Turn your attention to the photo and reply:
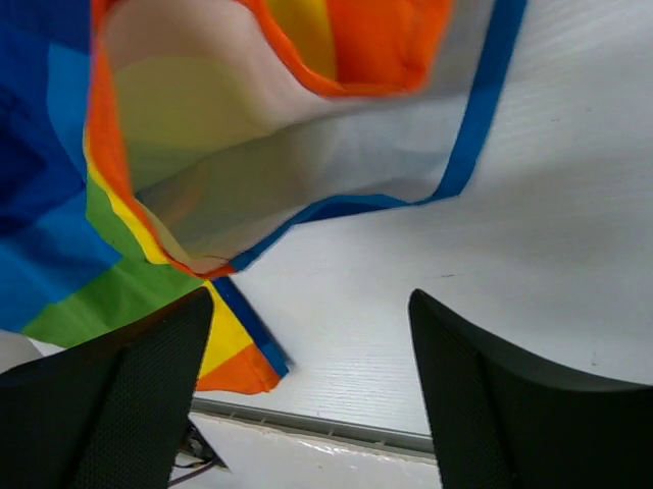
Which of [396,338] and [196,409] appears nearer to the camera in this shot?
[396,338]

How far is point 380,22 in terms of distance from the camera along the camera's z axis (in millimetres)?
158

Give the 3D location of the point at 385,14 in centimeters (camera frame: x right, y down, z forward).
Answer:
(2.3, -9.2, 15.5)

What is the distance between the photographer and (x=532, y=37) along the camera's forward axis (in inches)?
5.90

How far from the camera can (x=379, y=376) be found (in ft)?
1.001

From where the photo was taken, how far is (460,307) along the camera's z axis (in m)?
0.235

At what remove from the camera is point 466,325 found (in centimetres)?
10.7

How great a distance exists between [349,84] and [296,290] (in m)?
0.157

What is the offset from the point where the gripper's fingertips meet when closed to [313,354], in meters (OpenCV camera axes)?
(-0.004, 0.066, 0.174)

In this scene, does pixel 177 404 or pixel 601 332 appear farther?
pixel 601 332

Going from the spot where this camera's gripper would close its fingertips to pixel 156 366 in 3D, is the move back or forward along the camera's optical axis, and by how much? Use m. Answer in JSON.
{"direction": "back", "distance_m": 0.049}

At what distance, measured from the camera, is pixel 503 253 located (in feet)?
0.672

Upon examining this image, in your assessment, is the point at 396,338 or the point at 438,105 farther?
the point at 396,338

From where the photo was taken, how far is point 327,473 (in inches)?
16.86

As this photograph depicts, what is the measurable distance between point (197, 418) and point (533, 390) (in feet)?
1.708

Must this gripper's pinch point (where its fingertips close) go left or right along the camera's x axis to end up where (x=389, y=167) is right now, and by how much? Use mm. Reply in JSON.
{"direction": "right", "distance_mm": 38}

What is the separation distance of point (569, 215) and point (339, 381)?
0.719 feet

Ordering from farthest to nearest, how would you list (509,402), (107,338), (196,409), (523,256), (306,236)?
(196,409), (306,236), (523,256), (107,338), (509,402)

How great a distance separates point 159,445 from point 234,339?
0.232 meters

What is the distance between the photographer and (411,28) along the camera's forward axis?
0.510 ft

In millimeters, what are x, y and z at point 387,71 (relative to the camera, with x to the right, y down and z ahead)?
(25, -75, 168)

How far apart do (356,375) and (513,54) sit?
0.796ft

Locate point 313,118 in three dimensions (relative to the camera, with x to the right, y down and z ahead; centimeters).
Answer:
(-0.6, -6.2, 19.0)

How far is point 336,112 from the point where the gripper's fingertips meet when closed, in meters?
0.091

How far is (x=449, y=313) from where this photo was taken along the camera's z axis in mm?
118

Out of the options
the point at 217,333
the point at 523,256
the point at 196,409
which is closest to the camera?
the point at 523,256

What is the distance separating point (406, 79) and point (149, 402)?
0.151 m
